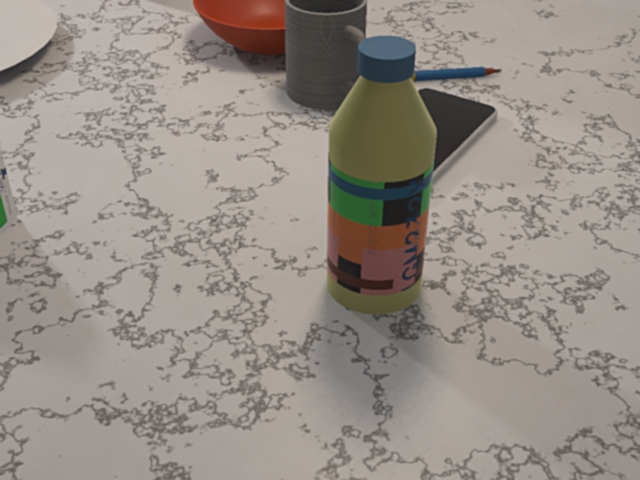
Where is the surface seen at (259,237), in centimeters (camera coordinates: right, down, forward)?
(-4.1, -0.2, 57.6)

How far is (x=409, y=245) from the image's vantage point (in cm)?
49.0

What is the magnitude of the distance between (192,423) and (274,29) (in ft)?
1.36

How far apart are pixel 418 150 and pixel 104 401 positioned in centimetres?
21.4

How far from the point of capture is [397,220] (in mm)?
475

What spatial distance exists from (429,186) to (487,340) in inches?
3.81

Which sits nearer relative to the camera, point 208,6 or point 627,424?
point 627,424

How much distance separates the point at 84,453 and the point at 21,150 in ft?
1.04

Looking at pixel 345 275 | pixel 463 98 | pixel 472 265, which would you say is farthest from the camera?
pixel 463 98

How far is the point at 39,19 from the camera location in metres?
0.84

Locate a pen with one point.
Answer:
(452, 73)

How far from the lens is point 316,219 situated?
1.947 feet

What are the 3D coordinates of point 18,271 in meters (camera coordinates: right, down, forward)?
(-0.192, 0.020, 0.546)

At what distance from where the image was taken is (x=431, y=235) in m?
0.58

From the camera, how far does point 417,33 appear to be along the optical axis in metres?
0.85

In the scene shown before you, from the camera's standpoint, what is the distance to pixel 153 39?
835 millimetres

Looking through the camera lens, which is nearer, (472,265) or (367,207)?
(367,207)

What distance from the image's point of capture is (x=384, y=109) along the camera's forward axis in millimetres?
445
